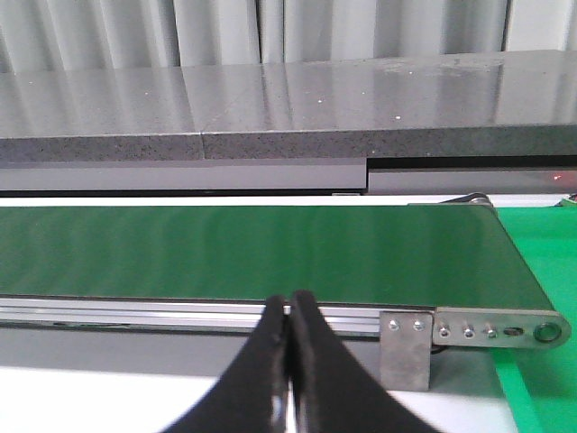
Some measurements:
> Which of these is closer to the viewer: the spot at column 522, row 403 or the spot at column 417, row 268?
spot at column 522, row 403
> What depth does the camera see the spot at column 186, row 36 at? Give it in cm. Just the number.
120.3
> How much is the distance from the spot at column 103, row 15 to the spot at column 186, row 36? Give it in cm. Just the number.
23.6
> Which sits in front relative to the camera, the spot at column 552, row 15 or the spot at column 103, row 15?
spot at column 552, row 15
